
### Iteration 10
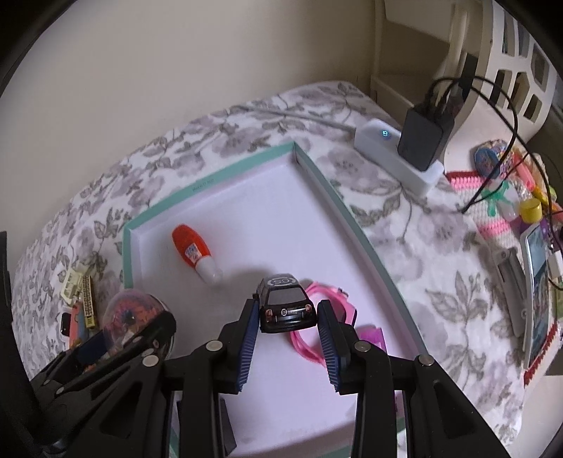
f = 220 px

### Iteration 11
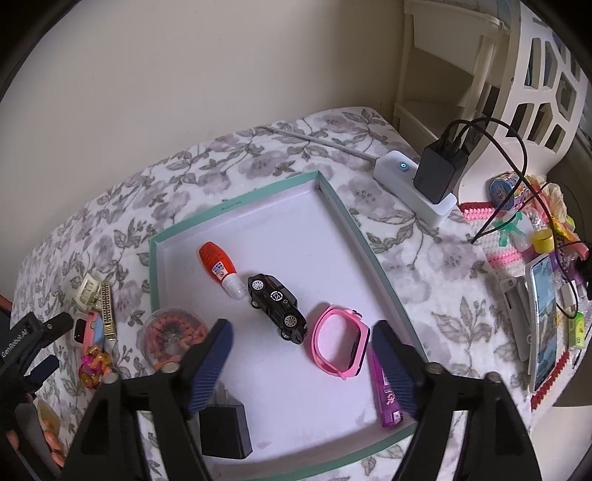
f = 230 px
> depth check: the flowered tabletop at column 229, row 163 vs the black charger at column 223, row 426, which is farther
the flowered tabletop
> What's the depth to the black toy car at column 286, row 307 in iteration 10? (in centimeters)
11.2 cm
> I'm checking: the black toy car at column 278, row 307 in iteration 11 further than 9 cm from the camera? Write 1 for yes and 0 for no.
1
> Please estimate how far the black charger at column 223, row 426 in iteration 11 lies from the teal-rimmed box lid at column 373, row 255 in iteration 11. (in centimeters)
20.6 cm
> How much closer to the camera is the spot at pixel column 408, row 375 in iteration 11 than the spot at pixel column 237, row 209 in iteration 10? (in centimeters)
16.3 cm
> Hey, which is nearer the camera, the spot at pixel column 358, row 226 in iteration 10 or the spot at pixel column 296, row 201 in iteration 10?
the spot at pixel column 358, row 226 in iteration 10
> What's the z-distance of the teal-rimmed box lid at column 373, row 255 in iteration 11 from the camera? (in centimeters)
20.7 cm
